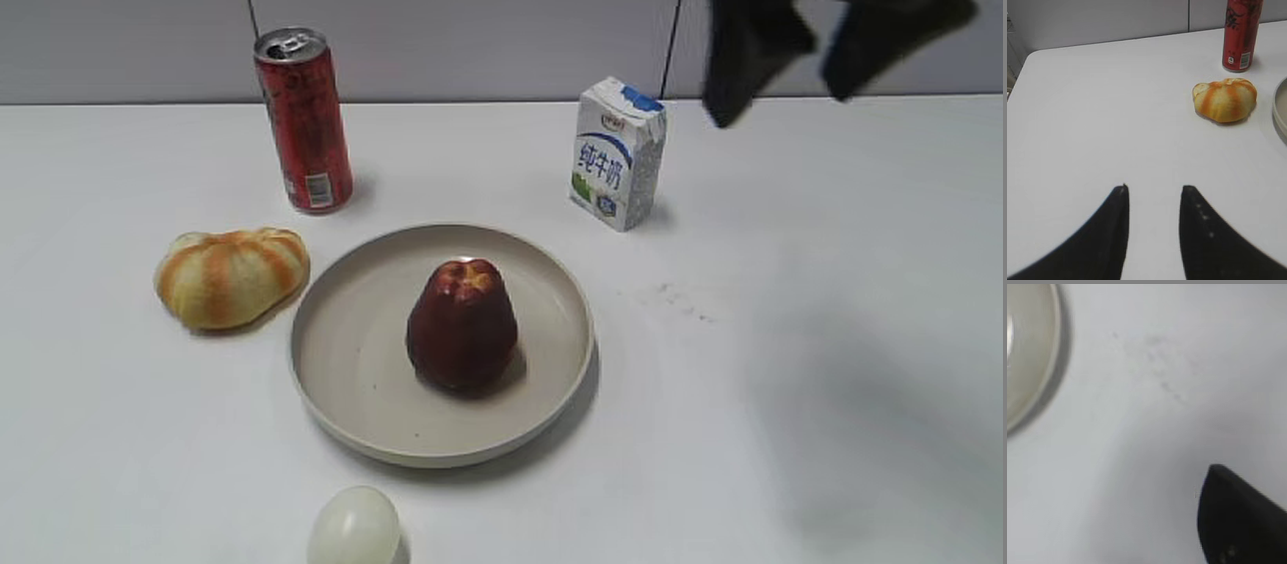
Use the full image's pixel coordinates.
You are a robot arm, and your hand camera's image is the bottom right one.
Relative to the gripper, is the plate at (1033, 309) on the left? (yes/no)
yes
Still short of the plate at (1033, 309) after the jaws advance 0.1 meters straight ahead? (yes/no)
yes
